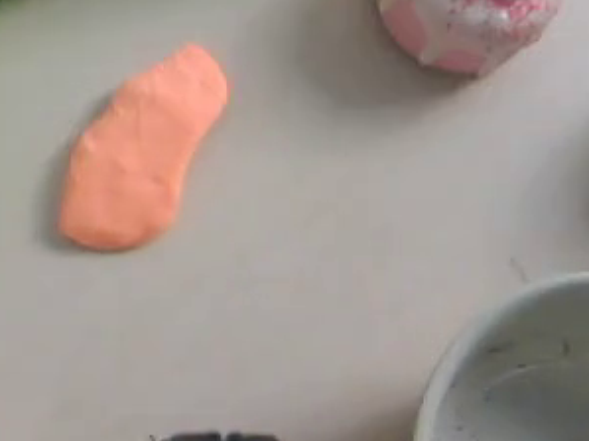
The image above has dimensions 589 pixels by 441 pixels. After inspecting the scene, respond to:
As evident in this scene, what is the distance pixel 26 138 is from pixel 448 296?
0.164m

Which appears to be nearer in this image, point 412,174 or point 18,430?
point 18,430

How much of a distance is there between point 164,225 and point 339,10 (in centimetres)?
11.4

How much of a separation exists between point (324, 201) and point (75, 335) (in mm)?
103

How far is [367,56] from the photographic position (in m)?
0.382

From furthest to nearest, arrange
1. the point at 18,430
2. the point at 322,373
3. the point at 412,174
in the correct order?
the point at 412,174, the point at 322,373, the point at 18,430

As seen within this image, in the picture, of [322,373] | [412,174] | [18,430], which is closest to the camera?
[18,430]

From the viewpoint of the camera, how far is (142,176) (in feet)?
1.115

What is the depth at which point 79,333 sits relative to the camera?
33.1 centimetres

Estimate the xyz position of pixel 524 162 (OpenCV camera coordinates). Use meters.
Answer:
(0.088, -0.022, 0.383)

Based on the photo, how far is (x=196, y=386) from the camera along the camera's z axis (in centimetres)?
33.4

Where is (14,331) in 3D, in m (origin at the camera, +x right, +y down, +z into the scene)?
(-0.096, 0.038, 0.326)

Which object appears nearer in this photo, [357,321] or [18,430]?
[18,430]

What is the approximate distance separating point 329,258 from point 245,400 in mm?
61

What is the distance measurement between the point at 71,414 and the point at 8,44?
13.8 centimetres

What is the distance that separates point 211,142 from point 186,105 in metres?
0.018

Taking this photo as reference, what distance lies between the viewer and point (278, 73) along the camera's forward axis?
37.2 cm

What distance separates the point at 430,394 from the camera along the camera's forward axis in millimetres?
294

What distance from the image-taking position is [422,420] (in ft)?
0.958

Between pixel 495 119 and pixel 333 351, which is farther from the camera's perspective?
pixel 495 119

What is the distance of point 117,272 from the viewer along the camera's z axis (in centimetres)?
33.9

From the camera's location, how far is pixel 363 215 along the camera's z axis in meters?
0.364

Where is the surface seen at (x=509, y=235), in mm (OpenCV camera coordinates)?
(81, 6, 373)
